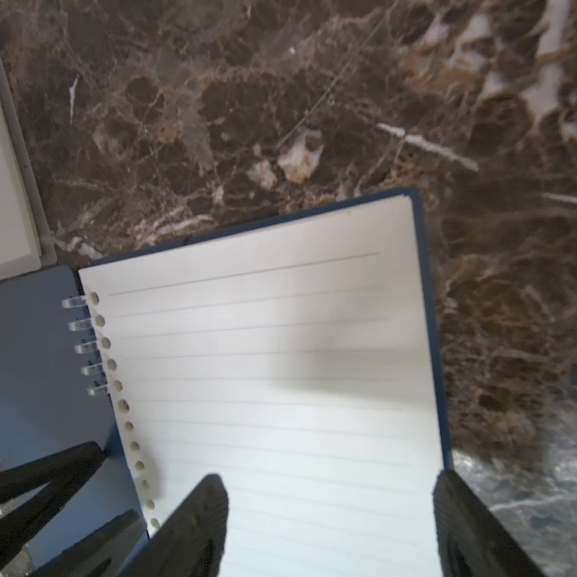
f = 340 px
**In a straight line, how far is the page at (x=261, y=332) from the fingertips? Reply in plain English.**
Straight-line range from the fingertips to the page at (x=261, y=332): 0.054 m.

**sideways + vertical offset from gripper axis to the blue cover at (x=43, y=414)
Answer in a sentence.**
The gripper should go 0.166 m to the left and 0.055 m down.

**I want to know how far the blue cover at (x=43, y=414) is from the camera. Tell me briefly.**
The blue cover at (x=43, y=414) sits 0.196 m from the camera.

